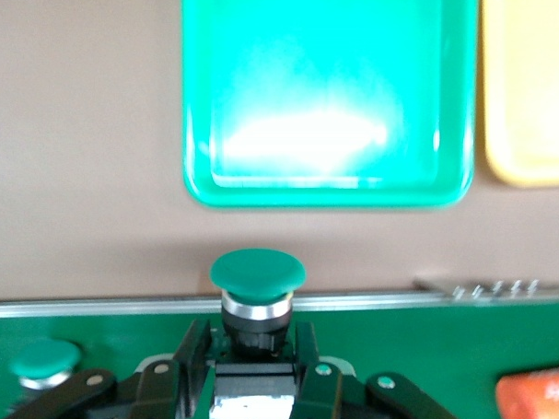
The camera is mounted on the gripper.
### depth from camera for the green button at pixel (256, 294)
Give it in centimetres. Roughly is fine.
14

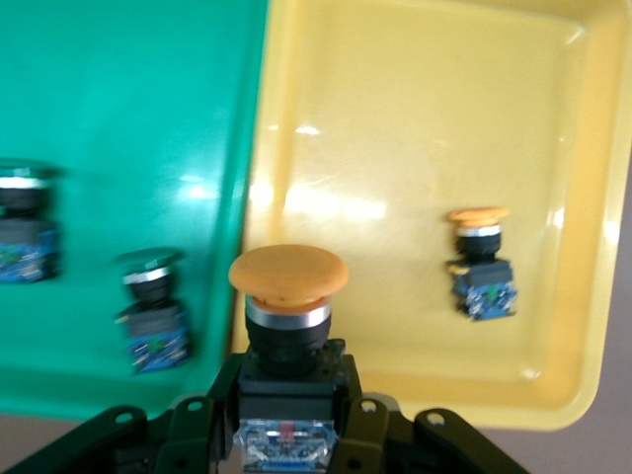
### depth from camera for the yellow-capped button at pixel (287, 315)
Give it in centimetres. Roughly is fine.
12

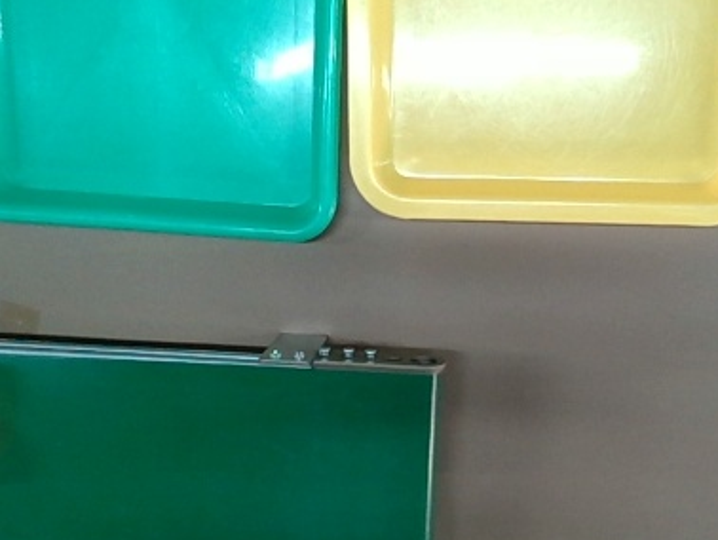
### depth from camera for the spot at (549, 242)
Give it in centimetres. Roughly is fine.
49

